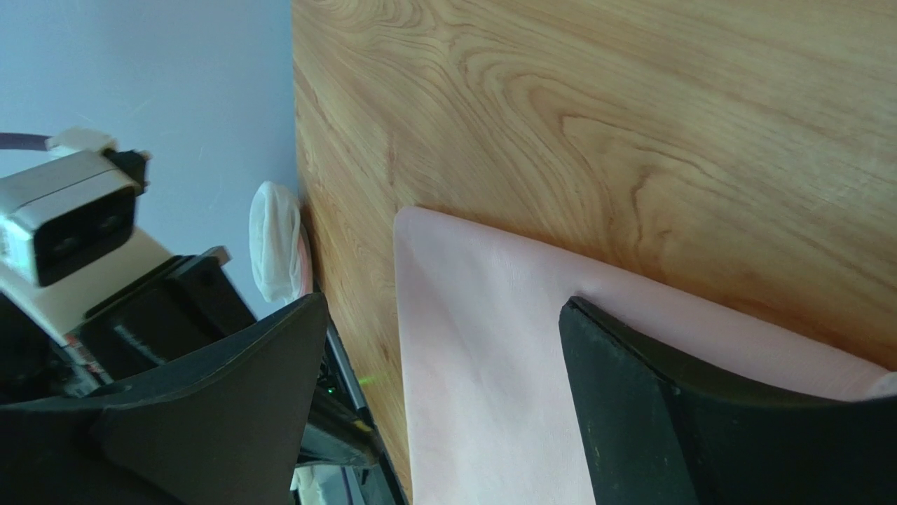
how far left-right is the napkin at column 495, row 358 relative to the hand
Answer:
Right: 2.7 centimeters
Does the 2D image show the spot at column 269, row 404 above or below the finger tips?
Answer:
Below
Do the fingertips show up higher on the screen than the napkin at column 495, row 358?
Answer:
Yes
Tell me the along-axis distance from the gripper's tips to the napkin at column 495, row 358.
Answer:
Around 2.2 centimeters
